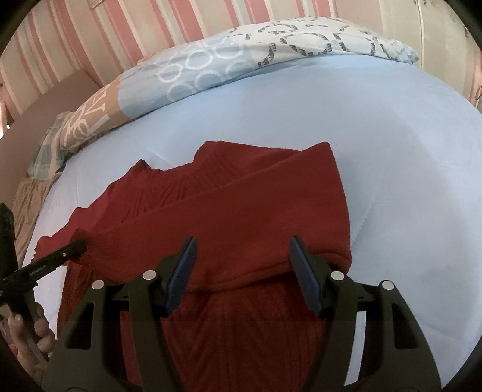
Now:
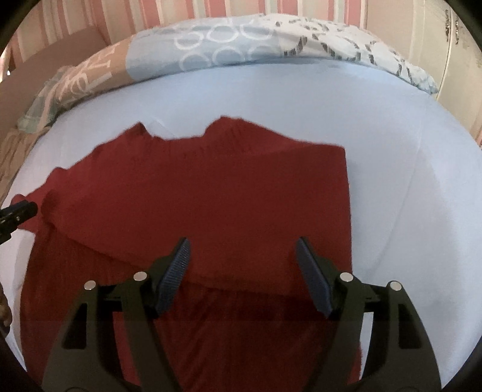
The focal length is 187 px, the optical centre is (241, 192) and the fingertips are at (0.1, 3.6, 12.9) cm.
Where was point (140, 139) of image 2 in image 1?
[144, 173]
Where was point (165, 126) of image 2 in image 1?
[163, 158]
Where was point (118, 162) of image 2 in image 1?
[129, 195]
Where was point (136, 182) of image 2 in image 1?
[146, 209]
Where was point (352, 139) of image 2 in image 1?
[337, 131]
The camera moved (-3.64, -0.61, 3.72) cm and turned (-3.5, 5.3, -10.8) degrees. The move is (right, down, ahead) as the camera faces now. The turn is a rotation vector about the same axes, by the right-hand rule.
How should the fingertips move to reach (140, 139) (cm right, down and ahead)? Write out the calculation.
In image 1: (144, 173)
Lens distortion: too large to triangulate
Estimated depth ≈ 23.8 cm
Right of the camera ≈ -14.9 cm
Down from the camera ≈ -7.8 cm
Offset = (right, down, depth) − fingertips = (-14.9, -7.8, 23.8) − (0.1, 3.6, 12.9) = (-15.0, -11.4, 10.9) cm
Would the fingertips close on that exact spot? no
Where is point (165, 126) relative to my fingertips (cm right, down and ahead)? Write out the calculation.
In image 1: (163, 158)
Lens distortion: too large to triangulate
Estimated depth ≈ 26.7 cm
Right of the camera ≈ -12.1 cm
Down from the camera ≈ -10.6 cm
Offset = (right, down, depth) − fingertips = (-12.1, -10.6, 26.7) − (0.1, 3.6, 12.9) = (-12.2, -14.2, 13.8) cm
Would the fingertips close on that exact spot? no
